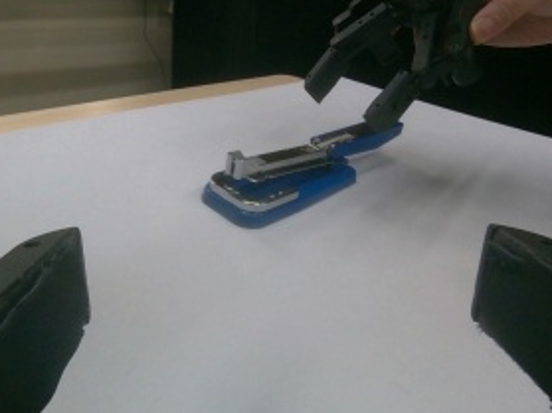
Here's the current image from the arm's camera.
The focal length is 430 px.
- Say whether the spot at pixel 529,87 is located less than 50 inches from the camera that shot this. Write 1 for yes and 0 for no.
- 1
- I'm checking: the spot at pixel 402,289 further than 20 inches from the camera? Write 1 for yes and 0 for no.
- 0
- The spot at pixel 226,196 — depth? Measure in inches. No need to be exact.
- The spot at pixel 226,196 appears at a camera distance of 11 inches.
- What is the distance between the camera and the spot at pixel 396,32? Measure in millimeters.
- Seen from the camera, the spot at pixel 396,32 lies at a depth of 373 millimeters.
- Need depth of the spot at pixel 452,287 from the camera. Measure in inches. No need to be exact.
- The distance between the lens and the spot at pixel 452,287 is 10 inches.
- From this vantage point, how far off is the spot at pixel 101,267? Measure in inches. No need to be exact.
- The spot at pixel 101,267 is at a depth of 9 inches.
